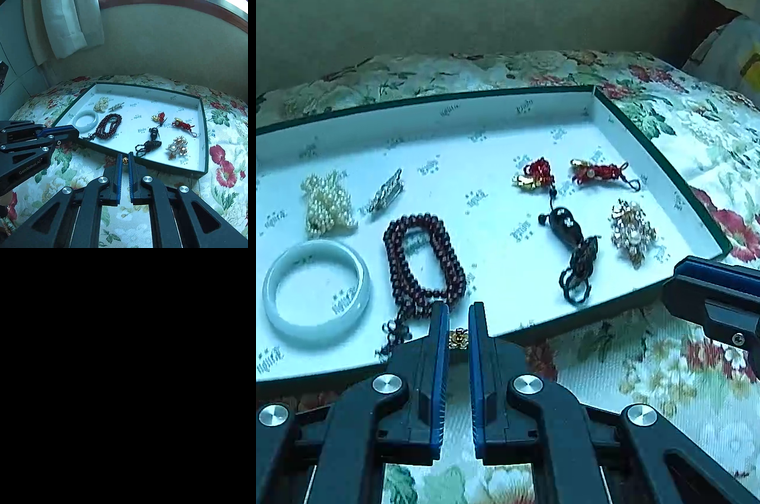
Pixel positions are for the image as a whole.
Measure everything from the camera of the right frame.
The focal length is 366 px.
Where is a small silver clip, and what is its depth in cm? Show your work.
Location: (385, 193)
Edges: (368, 213), (402, 178)
Size in pixels = sqrt((402 - 368)**2 + (213 - 178)**2) = 49 px
True size ~ 3.7 cm
Distance from the camera = focal length * true size / size in pixels = 366 * 3.7 / 49 = 27.6 cm
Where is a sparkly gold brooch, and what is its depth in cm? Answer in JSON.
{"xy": [633, 232], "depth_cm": 23.7}
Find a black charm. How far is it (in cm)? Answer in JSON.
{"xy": [564, 220], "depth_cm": 24.4}
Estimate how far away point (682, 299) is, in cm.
12.2
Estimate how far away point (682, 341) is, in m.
0.202
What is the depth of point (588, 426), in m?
0.066
